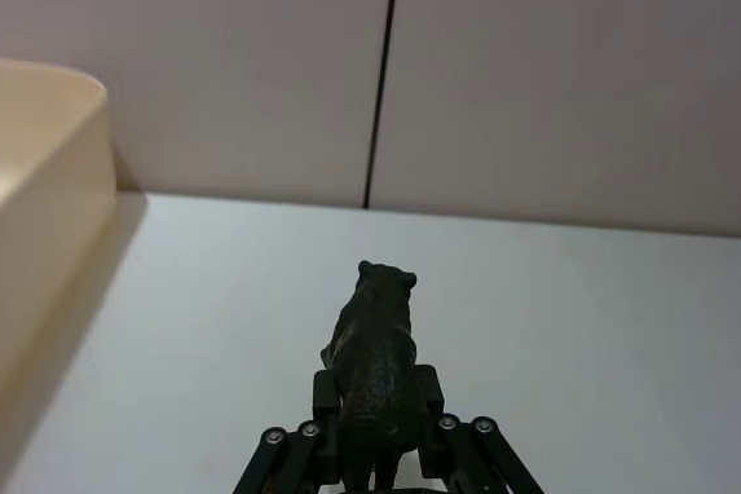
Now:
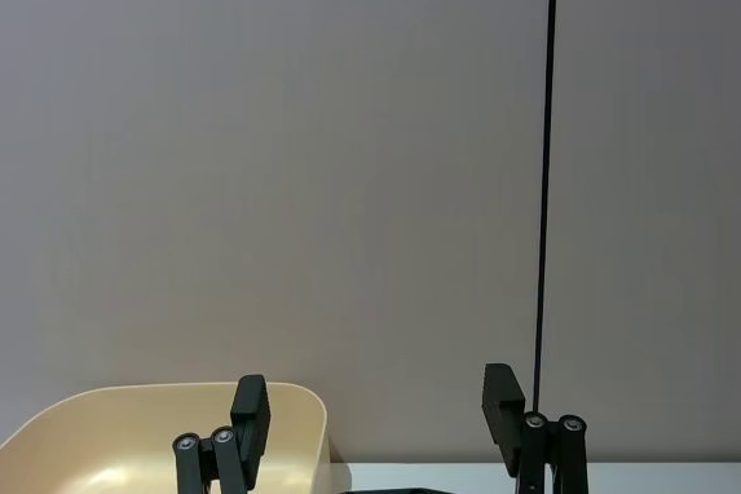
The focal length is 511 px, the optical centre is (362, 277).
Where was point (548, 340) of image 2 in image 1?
[395, 42]
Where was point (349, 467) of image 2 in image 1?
[148, 199]
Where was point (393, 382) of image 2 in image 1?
[204, 81]
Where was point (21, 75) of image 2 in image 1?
out of view
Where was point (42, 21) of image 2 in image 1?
out of view
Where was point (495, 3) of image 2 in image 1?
out of view
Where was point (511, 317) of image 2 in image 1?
out of view
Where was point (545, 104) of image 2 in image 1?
out of view
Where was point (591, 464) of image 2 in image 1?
[423, 213]
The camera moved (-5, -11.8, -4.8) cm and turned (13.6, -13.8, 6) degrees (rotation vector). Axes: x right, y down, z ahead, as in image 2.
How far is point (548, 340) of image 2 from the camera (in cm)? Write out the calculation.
Match in image 1: (395, 42)
Lens distortion: small
With the camera's turn undone = (395, 42) rotated by (-13.6, 13.8, -6) degrees = (498, 163)
Parallax in y = 163 − 340 = -177 px
Pixels from centre = 163 − 277 = -114 px
Depth = (focal length × move down − pixels from centre × move ahead) / parallax = (511 × (-11.8) − (-114) × (-4.8)) / (-177) = (-6029.8 − 547.2) / (-177) = -6577 / (-177) = 37.2 cm
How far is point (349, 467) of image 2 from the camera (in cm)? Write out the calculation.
Match in image 1: (148, 199)
Lens distortion: small
With the camera's turn undone = (148, 199) rotated by (-13.6, 13.8, -6) degrees = (282, 337)
Parallax in y = 337 − 467 = -130 px
Pixels from centre = 337 − 277 = 60 px
Depth = (focal length × move down − pixels from centre × move ahead) / parallax = (511 × (-11.8) − 60 × (-4.8)) / (-130) = (-6029.8 − (-288)) / (-130) = -5741.8 / (-130) = 44.2 cm
